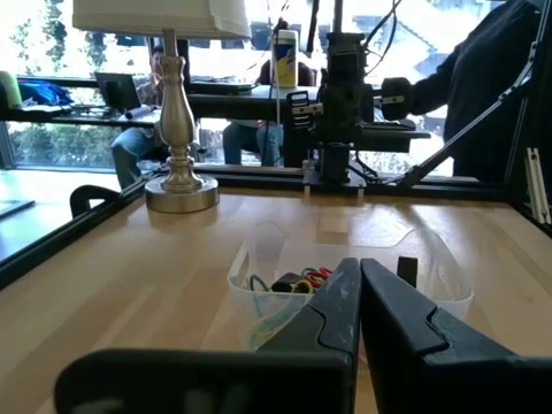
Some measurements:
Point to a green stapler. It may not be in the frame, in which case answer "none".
none
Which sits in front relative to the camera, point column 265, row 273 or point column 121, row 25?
point column 265, row 273
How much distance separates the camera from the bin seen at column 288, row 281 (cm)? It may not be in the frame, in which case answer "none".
36.7 centimetres
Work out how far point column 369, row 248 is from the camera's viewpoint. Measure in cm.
47.0 centimetres
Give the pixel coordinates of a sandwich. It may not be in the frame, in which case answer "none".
none
